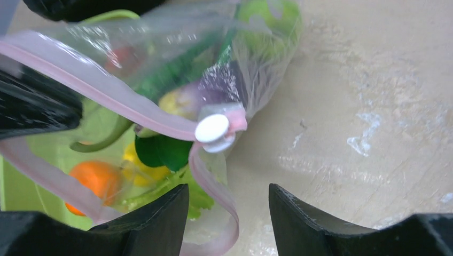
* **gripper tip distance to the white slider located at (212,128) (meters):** 0.060
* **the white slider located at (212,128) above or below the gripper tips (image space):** above
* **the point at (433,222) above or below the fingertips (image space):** below
